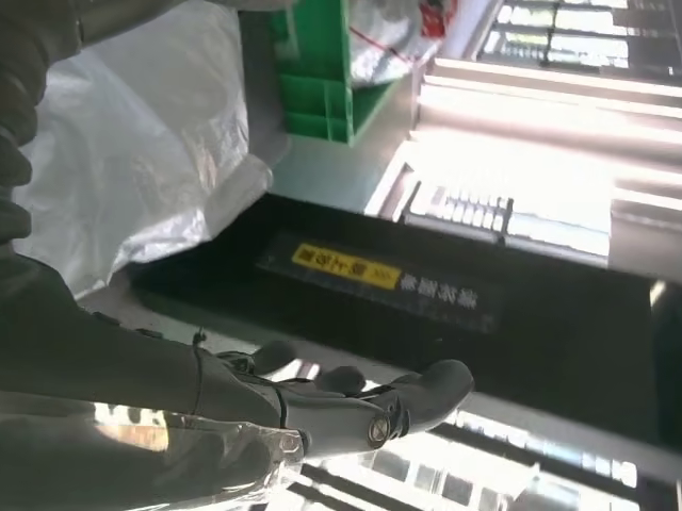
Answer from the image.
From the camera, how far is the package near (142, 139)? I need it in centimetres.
25 centimetres
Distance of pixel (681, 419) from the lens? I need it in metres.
0.27 metres
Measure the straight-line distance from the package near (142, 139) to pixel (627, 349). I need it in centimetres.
33 centimetres
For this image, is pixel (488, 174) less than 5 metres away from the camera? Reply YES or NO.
YES
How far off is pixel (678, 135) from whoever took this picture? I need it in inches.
89 inches
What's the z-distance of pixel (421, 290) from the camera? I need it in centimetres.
35 centimetres
